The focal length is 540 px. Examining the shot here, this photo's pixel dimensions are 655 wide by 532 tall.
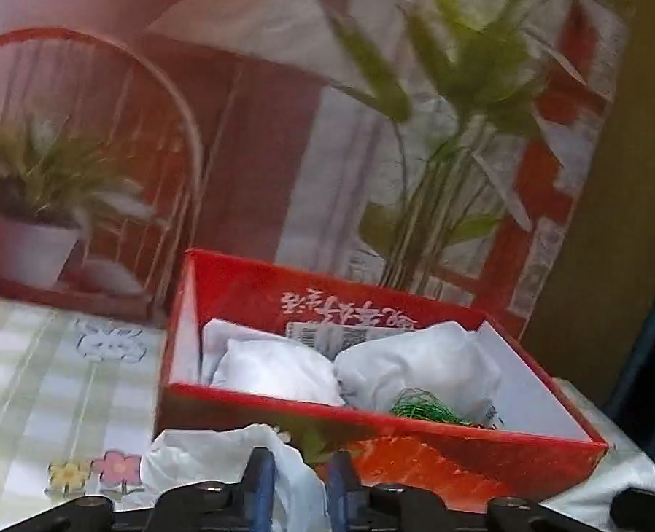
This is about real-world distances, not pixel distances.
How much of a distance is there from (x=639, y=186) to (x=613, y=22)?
23.7 cm

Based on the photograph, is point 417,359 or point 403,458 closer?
point 403,458

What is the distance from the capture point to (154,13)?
55.0cm

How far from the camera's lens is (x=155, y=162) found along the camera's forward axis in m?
0.609

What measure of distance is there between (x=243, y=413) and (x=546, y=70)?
1.909 ft

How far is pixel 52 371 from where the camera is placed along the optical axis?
0.433 meters

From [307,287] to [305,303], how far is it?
1.4 centimetres

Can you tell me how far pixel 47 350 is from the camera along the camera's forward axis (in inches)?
18.08

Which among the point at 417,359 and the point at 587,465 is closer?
the point at 587,465

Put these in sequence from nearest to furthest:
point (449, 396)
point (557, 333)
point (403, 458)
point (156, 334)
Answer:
point (403, 458) → point (449, 396) → point (156, 334) → point (557, 333)

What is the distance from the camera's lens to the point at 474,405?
41.8cm

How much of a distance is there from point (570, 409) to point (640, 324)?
1.724 feet

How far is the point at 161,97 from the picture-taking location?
0.585m

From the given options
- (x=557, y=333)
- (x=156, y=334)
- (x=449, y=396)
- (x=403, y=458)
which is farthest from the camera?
(x=557, y=333)

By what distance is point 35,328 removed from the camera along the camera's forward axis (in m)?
0.490

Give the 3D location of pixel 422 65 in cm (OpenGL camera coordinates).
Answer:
(11.3, 23.8, -61.1)

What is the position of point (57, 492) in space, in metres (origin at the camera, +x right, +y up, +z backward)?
(-0.176, -0.144, -0.305)

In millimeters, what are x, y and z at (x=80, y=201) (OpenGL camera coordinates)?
(-292, 83, -608)

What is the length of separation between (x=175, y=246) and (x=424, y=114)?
337 millimetres

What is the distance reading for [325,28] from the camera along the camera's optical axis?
58.4 centimetres

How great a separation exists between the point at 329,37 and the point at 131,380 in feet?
1.386

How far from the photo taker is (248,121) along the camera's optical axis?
1.999 ft

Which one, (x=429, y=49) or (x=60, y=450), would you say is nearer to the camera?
(x=60, y=450)
